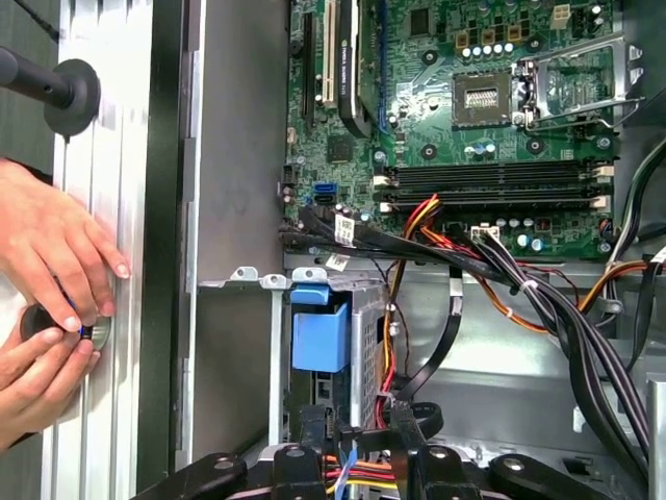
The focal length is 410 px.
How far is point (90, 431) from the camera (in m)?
0.429
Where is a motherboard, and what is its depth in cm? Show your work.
Pixel: (463, 101)
Edges: (288, 119), (613, 130)
Span in pixels = √((613 - 288)² + (130 - 119)²) = 325 px
Physical span ≈ 24.3 cm
Depth = focal length × physical span / span in pixels = 410 × 24.3 / 325 = 30.7 cm
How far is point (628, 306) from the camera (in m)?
0.254
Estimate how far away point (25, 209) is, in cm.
39.2
